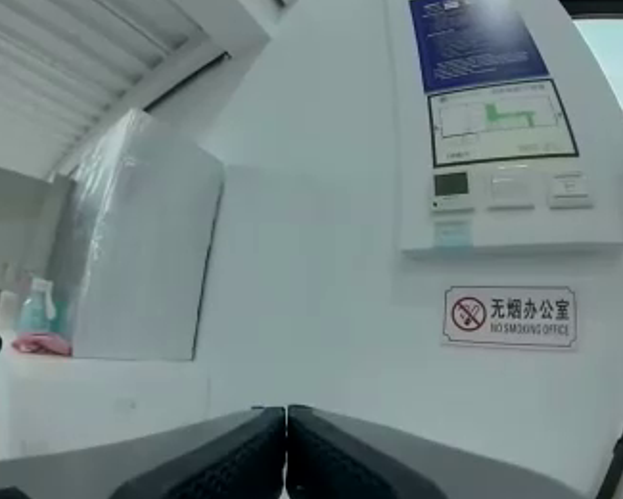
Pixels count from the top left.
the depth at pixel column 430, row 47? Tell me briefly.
Looks like 69.1 centimetres.
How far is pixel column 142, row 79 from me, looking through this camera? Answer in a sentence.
The camera is 164.3 centimetres from pixel column 142, row 79.
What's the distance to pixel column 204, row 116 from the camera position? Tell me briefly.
About 121.7 centimetres.
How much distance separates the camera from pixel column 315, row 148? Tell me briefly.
Approximately 82.0 centimetres.
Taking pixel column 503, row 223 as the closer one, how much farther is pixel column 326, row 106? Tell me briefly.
Something like 35.5 centimetres.
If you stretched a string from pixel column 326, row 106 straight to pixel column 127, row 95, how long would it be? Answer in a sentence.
It's about 176.8 centimetres.
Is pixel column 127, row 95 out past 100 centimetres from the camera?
Yes.
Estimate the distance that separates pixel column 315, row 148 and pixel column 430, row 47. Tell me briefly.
Roughly 43.9 centimetres in a straight line.
